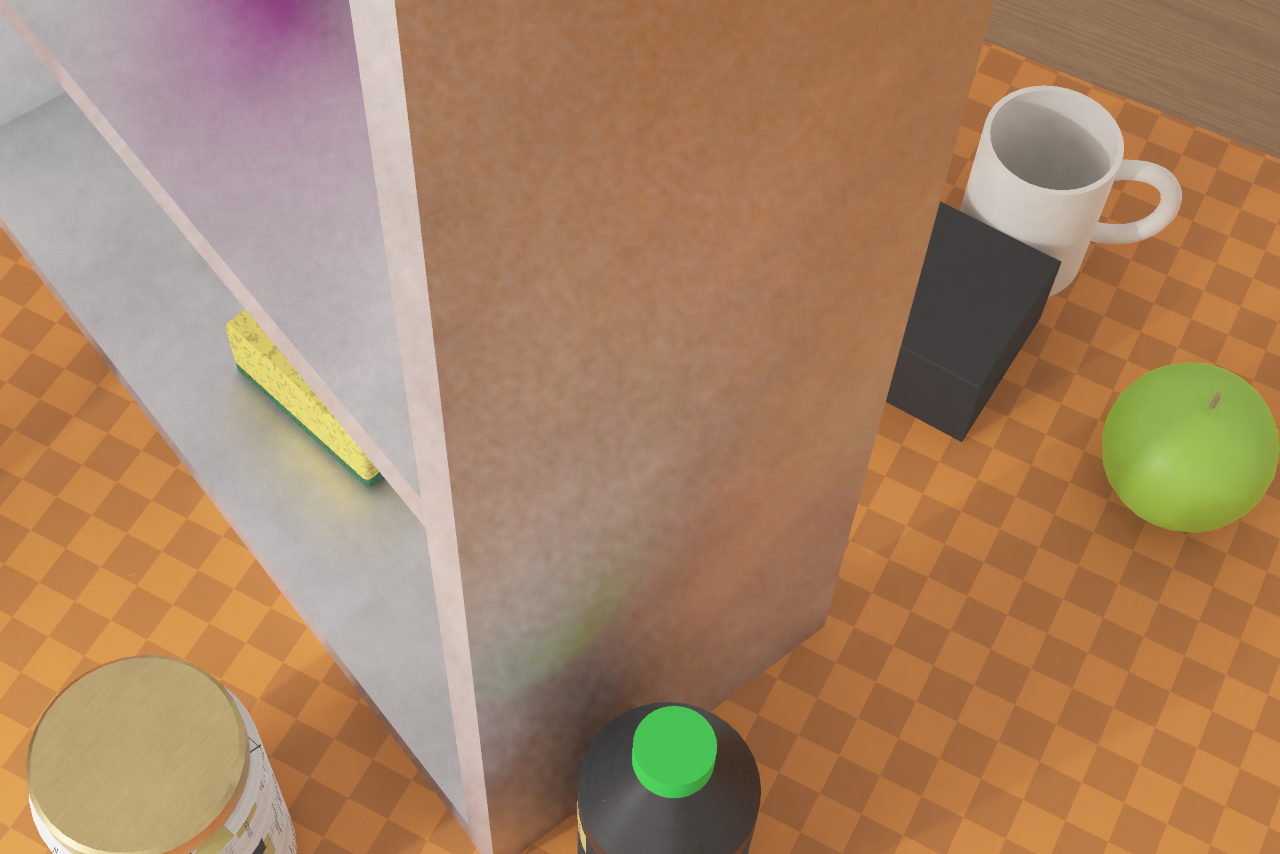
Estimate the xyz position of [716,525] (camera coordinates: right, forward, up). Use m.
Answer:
(0.027, 0.665, -0.035)

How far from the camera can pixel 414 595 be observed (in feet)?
2.751

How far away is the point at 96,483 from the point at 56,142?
19.4 centimetres

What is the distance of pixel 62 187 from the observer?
0.948 meters

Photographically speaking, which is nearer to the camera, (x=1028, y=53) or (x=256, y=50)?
(x=256, y=50)

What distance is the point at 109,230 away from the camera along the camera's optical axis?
93.5 cm

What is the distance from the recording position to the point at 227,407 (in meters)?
0.885

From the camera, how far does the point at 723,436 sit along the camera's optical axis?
0.609 m

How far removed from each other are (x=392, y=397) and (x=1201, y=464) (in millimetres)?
420

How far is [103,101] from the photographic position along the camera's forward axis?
0.614 metres

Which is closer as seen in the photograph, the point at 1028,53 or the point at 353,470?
the point at 353,470

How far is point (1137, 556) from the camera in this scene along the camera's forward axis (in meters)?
0.879

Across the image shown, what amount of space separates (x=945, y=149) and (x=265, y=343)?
39.9cm

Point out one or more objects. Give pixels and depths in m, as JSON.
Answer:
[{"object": "mug", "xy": [1059, 158], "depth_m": 0.947}, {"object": "jar", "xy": [153, 766], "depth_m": 0.680}]

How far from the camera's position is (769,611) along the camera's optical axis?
783 millimetres

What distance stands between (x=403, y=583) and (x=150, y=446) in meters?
0.149

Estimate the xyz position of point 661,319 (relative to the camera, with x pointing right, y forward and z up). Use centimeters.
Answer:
(0.6, 51.7, 2.9)
